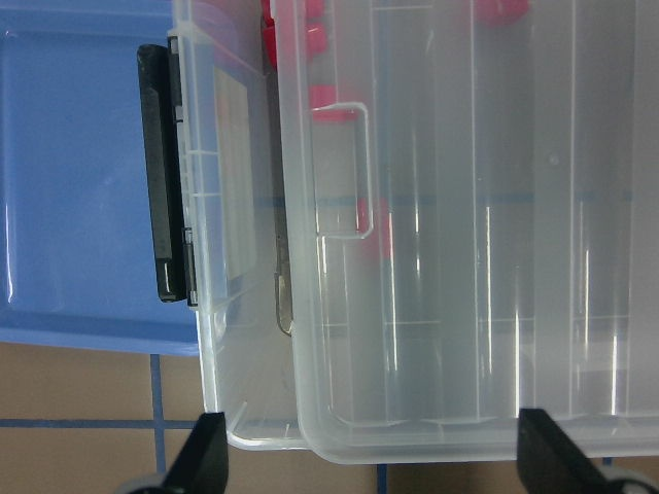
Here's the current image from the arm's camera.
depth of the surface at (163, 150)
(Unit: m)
0.325 m
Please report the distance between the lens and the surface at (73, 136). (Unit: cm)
47.3 cm
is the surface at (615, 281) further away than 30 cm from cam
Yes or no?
Yes
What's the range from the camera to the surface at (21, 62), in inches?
18.3 in
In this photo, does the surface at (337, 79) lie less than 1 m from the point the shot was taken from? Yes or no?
Yes
